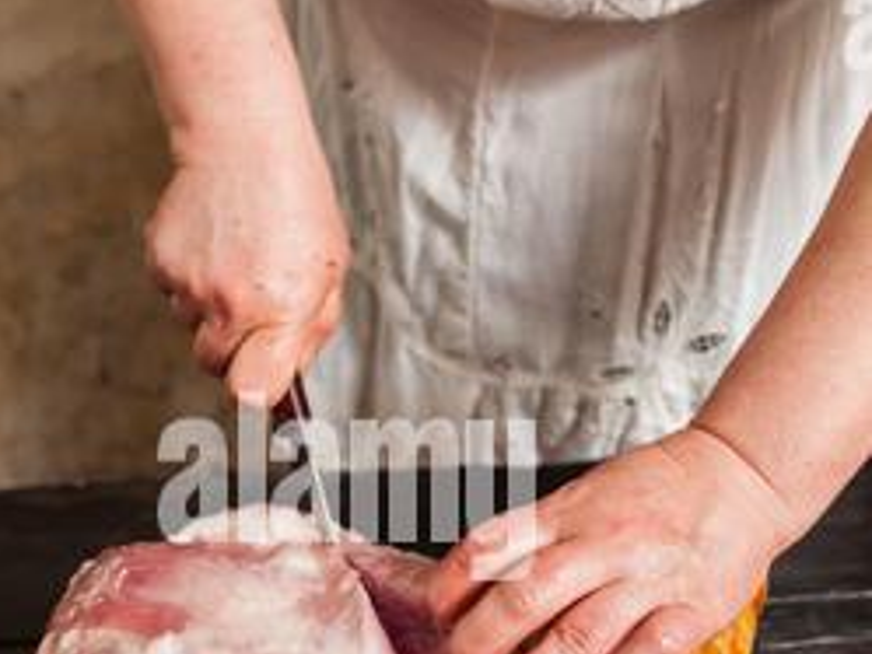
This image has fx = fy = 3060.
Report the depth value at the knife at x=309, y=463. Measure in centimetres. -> 139.9 centimetres
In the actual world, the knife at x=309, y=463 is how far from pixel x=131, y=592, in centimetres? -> 11.6 centimetres
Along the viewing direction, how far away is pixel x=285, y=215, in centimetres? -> 136.3 centimetres
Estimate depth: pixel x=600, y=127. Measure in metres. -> 1.550 metres
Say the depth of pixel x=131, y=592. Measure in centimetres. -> 133.5 centimetres
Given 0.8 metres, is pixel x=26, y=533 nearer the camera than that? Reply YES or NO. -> NO
